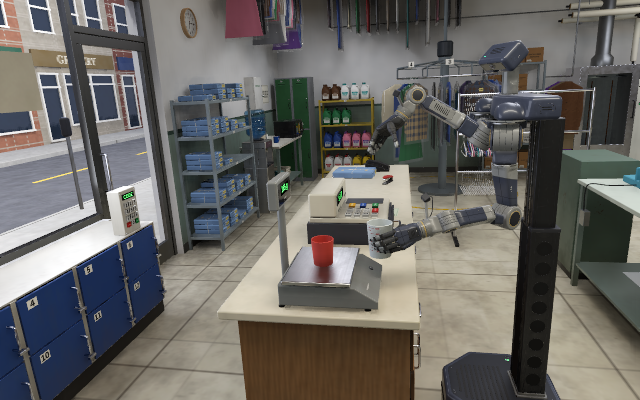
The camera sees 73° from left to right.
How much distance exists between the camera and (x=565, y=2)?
686.9cm

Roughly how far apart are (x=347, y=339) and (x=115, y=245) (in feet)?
6.339

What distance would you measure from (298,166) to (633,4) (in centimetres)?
566.9

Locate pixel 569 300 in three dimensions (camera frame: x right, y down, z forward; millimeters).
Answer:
(1860, 749, 3210)

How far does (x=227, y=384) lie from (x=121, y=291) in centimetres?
94.3

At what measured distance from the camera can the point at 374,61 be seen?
762.4 centimetres

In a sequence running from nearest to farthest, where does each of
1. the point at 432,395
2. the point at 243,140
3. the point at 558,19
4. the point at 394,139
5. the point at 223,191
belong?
the point at 394,139 → the point at 432,395 → the point at 223,191 → the point at 243,140 → the point at 558,19

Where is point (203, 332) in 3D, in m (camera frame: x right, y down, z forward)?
(-0.820, 0.932, 3.029)

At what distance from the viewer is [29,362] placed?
212.3 centimetres

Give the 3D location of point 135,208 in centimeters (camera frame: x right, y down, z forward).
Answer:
(-127.0, 5.9, 296.4)

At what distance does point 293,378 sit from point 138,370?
5.240ft

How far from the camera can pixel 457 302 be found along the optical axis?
3262 mm

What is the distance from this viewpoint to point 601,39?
6505 mm

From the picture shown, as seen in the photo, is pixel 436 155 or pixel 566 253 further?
pixel 436 155

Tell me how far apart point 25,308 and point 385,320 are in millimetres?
1794

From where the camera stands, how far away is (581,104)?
6.202 m

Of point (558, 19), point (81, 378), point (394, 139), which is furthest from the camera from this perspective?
point (558, 19)

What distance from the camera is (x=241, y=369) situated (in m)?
2.607

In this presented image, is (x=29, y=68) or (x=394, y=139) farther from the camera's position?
(x=29, y=68)

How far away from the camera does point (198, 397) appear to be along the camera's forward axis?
7.828 feet

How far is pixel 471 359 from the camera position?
2.194 m

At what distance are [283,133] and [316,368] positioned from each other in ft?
18.256

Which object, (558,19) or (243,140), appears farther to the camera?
(558,19)
